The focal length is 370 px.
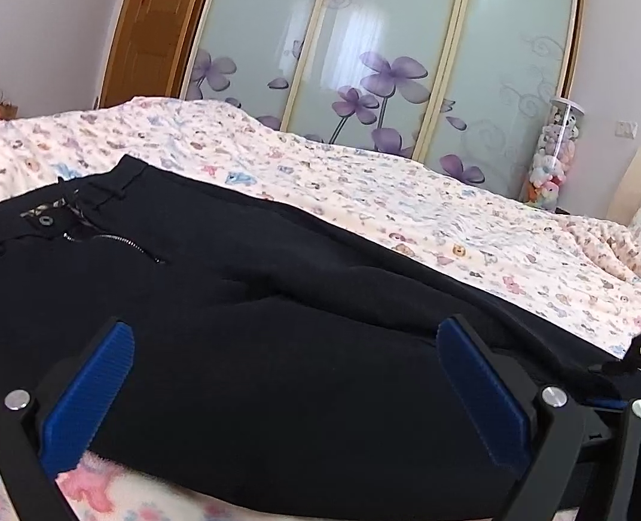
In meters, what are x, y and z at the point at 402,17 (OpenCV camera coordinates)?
(0.537, -1.448, 1.834)

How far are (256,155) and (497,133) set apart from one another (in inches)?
75.12

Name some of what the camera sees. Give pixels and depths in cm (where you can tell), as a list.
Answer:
- frosted sliding wardrobe [384,37]: 190.0 cm
- wooden door [157,14]: 228.8 cm
- patterned bedspread [408,199]

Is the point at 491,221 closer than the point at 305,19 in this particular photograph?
Yes

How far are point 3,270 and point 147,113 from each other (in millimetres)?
632

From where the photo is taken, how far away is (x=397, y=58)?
194.6 cm

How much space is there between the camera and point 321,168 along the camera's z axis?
3.086 feet

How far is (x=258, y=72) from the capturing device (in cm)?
203.6

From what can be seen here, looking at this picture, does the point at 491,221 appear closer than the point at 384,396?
No

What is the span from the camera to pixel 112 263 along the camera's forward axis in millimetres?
262

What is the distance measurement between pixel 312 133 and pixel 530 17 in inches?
67.93

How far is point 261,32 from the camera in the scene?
75.91 inches

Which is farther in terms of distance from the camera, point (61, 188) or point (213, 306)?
point (61, 188)

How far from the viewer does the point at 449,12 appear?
179.3 cm

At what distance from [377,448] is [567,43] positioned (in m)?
2.782

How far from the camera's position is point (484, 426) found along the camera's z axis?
0.268ft

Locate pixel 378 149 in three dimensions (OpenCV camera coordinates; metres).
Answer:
(0.364, -0.673, 2.177)

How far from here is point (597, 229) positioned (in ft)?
3.567
